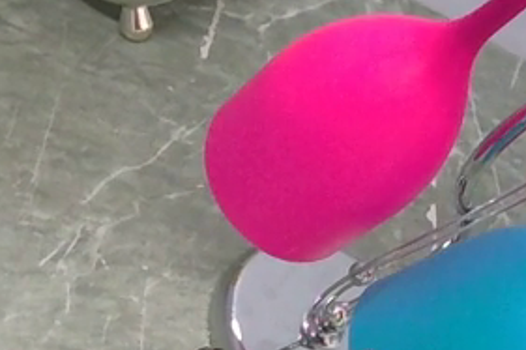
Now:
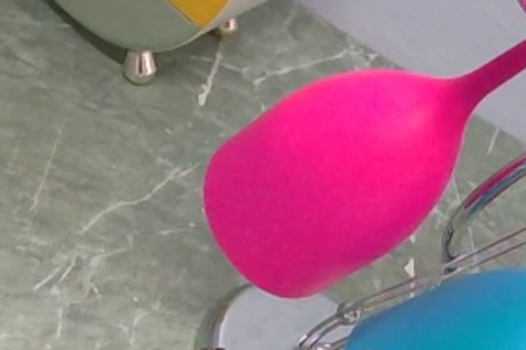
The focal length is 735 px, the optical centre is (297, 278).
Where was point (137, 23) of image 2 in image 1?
out of view
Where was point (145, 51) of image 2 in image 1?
[139, 6]
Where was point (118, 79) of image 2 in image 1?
[115, 37]
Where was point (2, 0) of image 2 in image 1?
out of view
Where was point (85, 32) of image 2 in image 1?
out of view
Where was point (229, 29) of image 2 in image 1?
out of view
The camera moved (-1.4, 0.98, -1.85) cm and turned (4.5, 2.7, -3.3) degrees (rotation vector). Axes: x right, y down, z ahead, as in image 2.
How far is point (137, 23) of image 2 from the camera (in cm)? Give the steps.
Same point in image 1: out of view, so can't triangulate
Depth by eye: about 53.4 cm
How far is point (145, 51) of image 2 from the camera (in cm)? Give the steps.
Same point in image 1: (139, 6)
Lens distortion: small
With the camera's turn undone = (139, 6) rotated by (-4.5, -2.7, 3.3) degrees = (121, 58)
Disparity in x = 121 - 145 = -24 px
Pixels from centre = 121 - 297 = -176 px
Depth = (focal length * move right - pixels from centre * move ahead) / disparity = (735 * (-1.4) - (-176) * (-1.85)) / (-24) = (-1029 - 325.6) / (-24) = -1354.6 / (-24) = 56.4 cm
